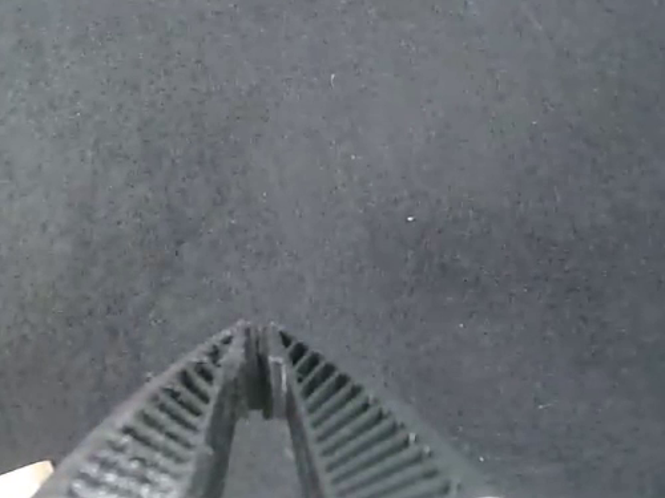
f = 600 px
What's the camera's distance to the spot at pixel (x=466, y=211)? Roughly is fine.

About 17 cm

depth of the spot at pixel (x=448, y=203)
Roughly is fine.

About 17 cm

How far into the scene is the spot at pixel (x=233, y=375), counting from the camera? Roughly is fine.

About 11 cm

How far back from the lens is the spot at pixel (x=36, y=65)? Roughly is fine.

About 18 cm

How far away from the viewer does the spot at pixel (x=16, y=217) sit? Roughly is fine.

About 18 cm

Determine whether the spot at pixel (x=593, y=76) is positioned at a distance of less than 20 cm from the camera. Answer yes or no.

Yes

